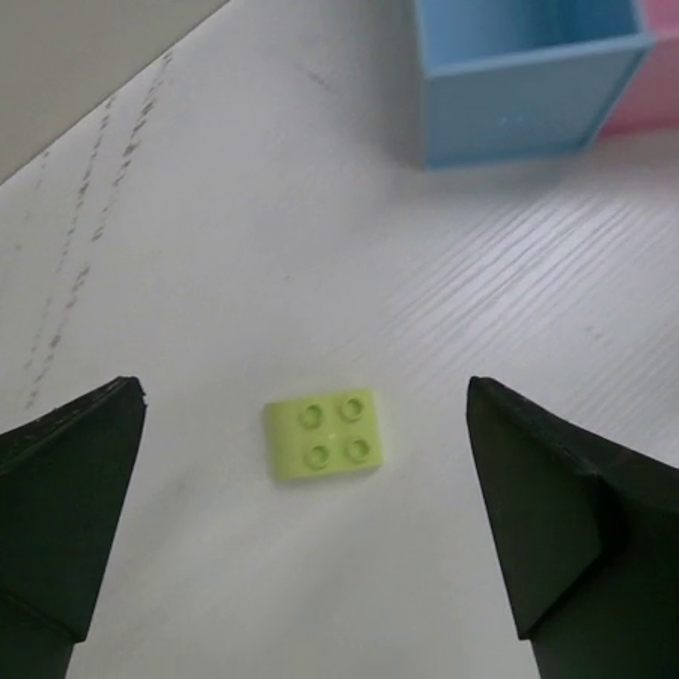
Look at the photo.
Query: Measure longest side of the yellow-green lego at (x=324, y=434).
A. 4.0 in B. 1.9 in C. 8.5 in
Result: B.
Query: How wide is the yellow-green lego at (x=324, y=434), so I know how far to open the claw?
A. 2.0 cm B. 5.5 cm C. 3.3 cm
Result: C.
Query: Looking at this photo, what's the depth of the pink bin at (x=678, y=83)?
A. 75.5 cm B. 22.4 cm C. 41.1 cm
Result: B.
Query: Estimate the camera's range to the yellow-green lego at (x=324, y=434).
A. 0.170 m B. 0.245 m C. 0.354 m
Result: B.
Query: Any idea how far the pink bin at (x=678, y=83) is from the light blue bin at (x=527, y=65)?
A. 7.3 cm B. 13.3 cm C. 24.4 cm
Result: A.
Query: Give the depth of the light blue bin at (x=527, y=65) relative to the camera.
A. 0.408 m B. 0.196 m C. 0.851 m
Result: B.
